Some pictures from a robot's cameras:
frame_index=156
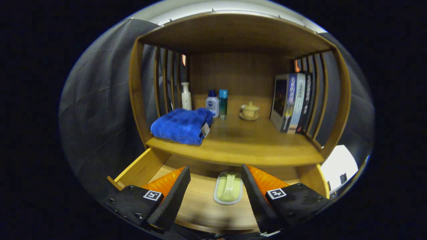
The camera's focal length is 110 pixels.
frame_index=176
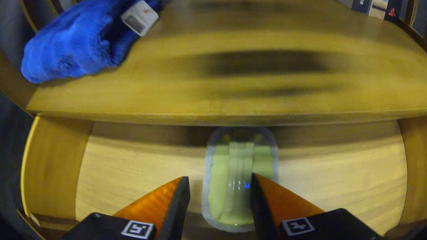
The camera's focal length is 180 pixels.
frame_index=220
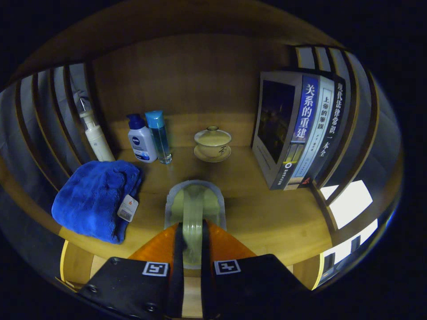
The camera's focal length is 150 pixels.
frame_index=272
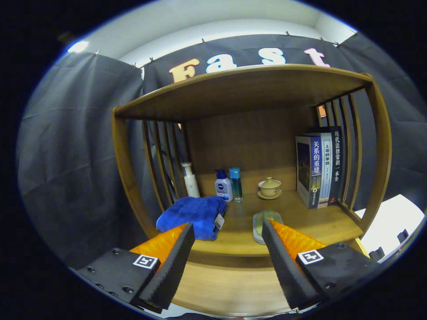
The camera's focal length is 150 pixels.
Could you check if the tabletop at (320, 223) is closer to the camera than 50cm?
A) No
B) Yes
B

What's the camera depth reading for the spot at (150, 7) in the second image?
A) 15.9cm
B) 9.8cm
A

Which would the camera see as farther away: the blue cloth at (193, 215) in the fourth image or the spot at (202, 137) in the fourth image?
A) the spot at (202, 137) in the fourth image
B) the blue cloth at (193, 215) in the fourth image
A

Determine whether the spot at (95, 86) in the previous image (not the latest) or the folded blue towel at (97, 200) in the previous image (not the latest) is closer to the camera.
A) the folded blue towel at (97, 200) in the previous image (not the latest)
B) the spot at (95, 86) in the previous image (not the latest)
A

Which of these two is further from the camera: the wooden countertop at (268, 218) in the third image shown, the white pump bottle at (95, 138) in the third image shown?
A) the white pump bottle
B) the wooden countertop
A

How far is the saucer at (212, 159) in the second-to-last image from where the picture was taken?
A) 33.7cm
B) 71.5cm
A

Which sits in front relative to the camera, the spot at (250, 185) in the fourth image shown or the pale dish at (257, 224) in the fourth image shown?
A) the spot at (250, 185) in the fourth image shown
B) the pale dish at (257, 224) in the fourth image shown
B

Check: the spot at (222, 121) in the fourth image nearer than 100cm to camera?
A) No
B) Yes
B

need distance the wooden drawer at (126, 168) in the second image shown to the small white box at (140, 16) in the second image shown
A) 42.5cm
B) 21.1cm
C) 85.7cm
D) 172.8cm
B

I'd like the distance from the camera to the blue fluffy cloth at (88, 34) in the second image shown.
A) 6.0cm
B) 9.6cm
B

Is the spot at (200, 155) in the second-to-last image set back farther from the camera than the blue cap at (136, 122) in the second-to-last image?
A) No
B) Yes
B

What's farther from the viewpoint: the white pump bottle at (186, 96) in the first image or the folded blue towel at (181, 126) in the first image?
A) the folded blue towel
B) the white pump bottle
B

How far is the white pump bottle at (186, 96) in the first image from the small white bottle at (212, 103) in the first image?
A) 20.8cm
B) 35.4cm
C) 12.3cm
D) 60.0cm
C

